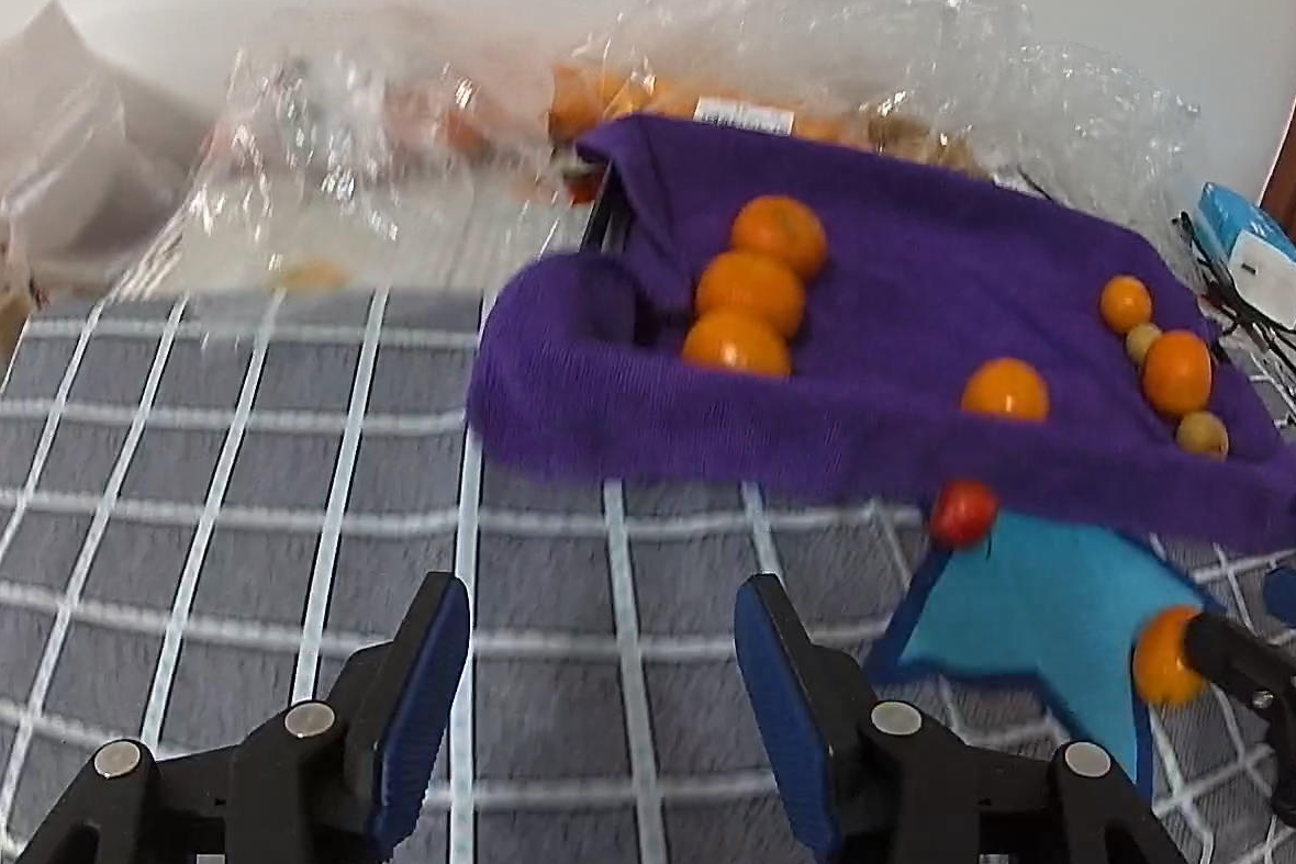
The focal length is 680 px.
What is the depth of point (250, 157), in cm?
25.7
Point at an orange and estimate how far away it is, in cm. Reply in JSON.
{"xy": [780, 227], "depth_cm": 25.8}
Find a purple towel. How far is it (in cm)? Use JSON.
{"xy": [945, 271], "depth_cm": 29.8}
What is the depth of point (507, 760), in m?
0.141
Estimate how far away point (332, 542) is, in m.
0.180
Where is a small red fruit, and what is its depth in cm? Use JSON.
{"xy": [963, 515], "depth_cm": 18.1}
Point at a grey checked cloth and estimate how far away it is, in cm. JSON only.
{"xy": [207, 500], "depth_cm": 18.4}
